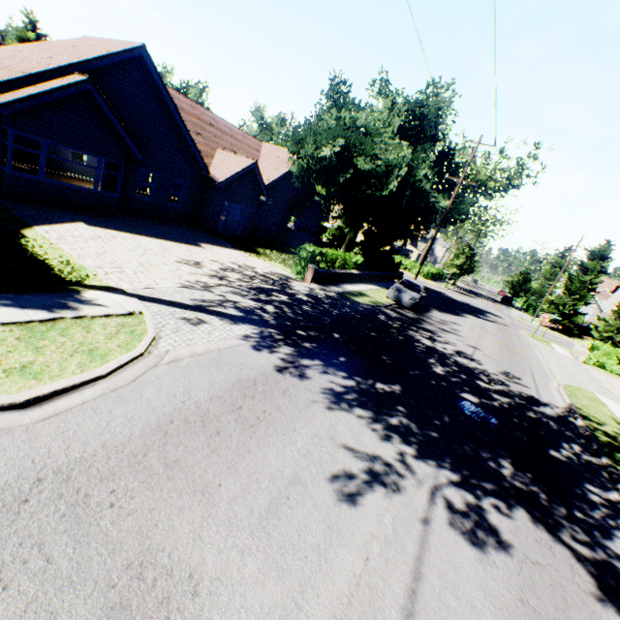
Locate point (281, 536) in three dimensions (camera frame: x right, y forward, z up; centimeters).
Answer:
(-33, 362, -265)

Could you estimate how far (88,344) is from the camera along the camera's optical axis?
550 cm

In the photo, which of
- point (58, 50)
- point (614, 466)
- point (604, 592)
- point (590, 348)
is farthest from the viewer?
point (590, 348)

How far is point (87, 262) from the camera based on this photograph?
360 inches

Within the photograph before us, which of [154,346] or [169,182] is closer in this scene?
[154,346]

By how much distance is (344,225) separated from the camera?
3378 cm

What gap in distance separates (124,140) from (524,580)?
19.4m

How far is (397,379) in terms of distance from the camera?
8.98 metres

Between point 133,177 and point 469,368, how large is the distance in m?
19.0

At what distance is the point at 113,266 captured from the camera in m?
9.48

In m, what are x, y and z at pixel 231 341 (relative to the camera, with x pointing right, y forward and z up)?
(-1.93, 7.59, -0.77)

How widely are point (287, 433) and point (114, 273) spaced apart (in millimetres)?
7230

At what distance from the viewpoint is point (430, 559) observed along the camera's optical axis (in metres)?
4.01

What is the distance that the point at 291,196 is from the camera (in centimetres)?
2816

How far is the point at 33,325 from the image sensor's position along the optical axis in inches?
215

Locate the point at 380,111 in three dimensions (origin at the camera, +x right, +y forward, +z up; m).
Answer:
(5.09, 22.47, 14.36)

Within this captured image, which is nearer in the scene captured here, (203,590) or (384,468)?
(203,590)

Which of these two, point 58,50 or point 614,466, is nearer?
point 614,466

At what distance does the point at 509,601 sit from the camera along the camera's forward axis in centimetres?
387

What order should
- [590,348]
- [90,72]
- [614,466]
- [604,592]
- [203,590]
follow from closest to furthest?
1. [203,590]
2. [604,592]
3. [614,466]
4. [90,72]
5. [590,348]

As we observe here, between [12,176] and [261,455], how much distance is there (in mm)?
15051

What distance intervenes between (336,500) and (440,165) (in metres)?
25.7

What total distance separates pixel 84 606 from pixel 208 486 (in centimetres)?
148
